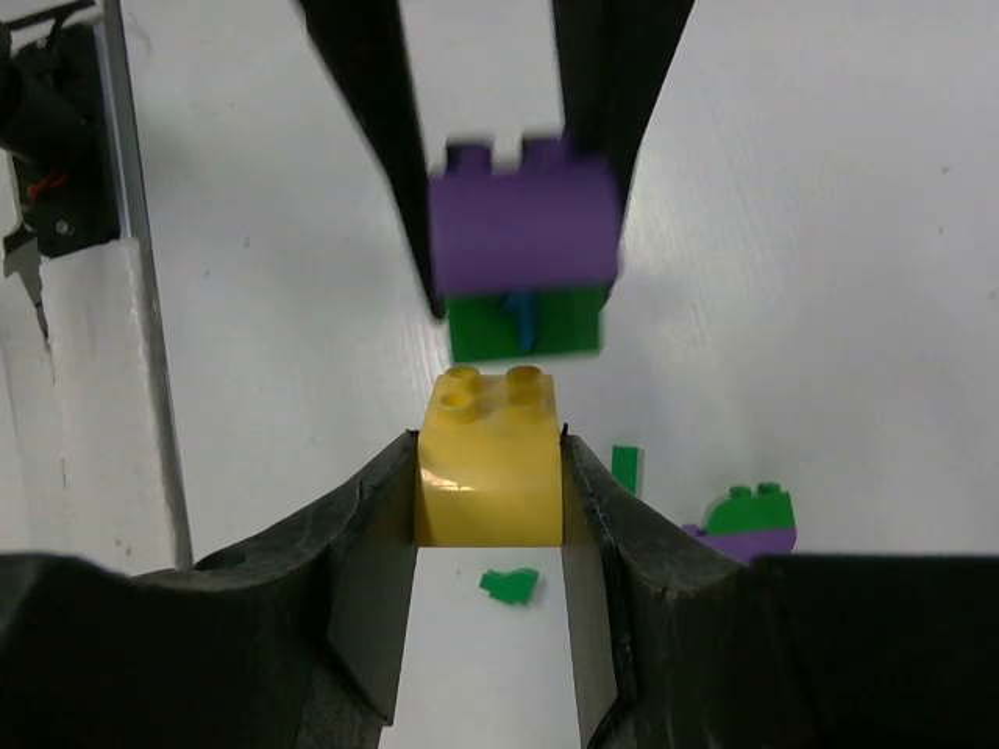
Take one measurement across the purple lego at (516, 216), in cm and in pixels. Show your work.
Real size: about 3.3 cm
Opposite edges: (431, 222), (620, 210)
Apparent size = sqrt((620 - 431)^2 + (222 - 210)^2) = 189 px
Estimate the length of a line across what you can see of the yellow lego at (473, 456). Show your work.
Real size: about 3.0 cm
Opposite edges: (419, 456), (559, 456)
Apparent size = 559 - 419 = 140 px
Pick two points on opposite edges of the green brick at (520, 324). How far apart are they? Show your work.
Real size: about 3.1 cm
Opposite edges: (450, 331), (600, 318)
Apparent size = sqrt((600 - 450)^2 + (331 - 318)^2) = 151 px
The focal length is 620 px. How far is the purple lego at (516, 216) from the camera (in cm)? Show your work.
Distance = focal length * real size / apparent size = 620 * 3.3 / 189 = 10.8 cm
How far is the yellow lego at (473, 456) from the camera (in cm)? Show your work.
Distance = focal length * real size / apparent size = 620 * 3.0 / 140 = 13.3 cm
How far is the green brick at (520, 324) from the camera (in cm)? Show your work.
Distance = focal length * real size / apparent size = 620 * 3.1 / 151 = 12.7 cm
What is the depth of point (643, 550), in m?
0.08
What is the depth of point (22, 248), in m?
0.51
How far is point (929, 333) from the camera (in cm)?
36.1
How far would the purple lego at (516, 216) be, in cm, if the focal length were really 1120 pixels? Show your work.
Distance = focal length * real size / apparent size = 1120 * 3.3 / 189 = 19.6 cm
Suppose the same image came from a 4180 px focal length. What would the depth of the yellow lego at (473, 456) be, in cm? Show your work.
Distance = focal length * real size / apparent size = 4180 * 3.0 / 140 = 89.6 cm
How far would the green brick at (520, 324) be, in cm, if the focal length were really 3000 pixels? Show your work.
Distance = focal length * real size / apparent size = 3000 * 3.1 / 151 = 61.6 cm
